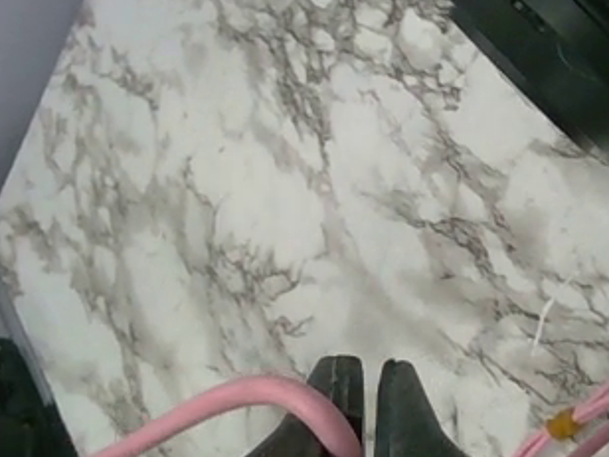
Am I right that the point at (46, 268) is closer to the camera than the point at (517, 301), or not? Answer: no
does the camera sit more than 1000mm from the point at (424, 76) Answer: no
Give the depth of the point at (424, 345) relative to the camera. (in millimeters) A rough figure will do. Answer in a sentence. Answer: I'd say 392mm.
Tell me the distance between the camera and the point at (206, 101). (in millimeters) A rough figure will do. Answer in a sentence. Answer: I'd estimate 571mm.
Depth to the point at (463, 127), please. (in millimeters) A rough figure will do. Answer in a sentence. Answer: I'd estimate 398mm.
Can you estimate how far the point at (424, 76) is from the point at (206, 101), in millimeters? A rough figure will do. Tell me briefly. Answer: Straight line: 190mm.
Find the distance between the point at (204, 359) and the camera. (in millimeters) A rough figure will do. Answer in a sentence. Answer: I'd say 522mm.
Length of the straight line joining the point at (204, 359) and the point at (517, 301), in millimeters? A rough figure will do. Answer in a sentence. Answer: They're about 228mm apart.
